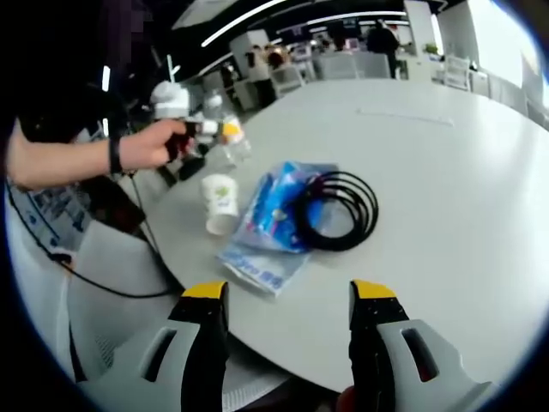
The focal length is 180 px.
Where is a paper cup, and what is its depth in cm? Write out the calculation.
Position in the image: (218, 201)
Edge pixels: (205, 204), (238, 204)
Size in the image = 238 - 205 = 33 px
Real size ≈ 5.0 cm
Depth = focal length * real size / size in the image = 180 * 5.0 / 33 = 27.3 cm
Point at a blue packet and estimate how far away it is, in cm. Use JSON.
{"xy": [275, 215], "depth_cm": 24.1}
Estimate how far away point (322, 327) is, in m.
0.15
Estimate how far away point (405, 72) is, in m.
1.83
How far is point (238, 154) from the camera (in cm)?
40.6
